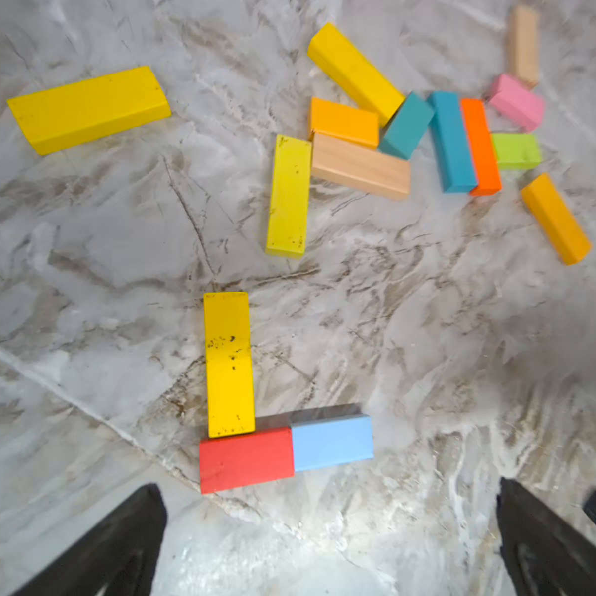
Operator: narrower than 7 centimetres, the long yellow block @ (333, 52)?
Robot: Yes
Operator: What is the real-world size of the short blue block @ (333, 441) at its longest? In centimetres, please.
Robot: 6 centimetres
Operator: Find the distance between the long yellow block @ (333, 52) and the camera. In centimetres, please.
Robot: 29 centimetres
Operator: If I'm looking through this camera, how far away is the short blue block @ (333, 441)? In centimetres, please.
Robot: 24 centimetres
